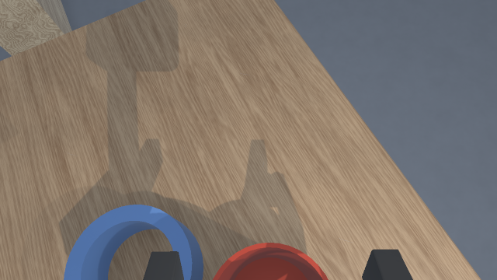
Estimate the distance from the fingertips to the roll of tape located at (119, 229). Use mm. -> 217
